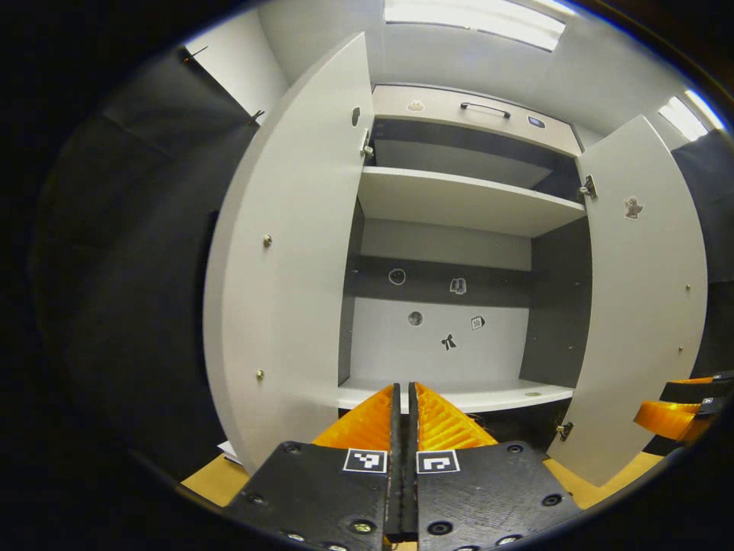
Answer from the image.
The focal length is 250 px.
Question: Need the camera-distance difference: the spot at pixel 384,264 minus the spot at pixel 474,145. Answer in inches.
Answer: 7.9 inches

Question: Distance from camera: which is greater, the spot at pixel 401,120 or the spot at pixel 449,321?
Answer: the spot at pixel 449,321

Question: Please compare the spot at pixel 537,239 and the spot at pixel 514,200 and say which is nearer to the camera.
Answer: the spot at pixel 514,200

Question: What's the distance between the spot at pixel 474,145 and the spot at pixel 537,239, in inches?
Answer: 12.2 inches

Question: need distance the spot at pixel 384,264 to the spot at pixel 449,321
Answer in inches.
Answer: 8.4 inches

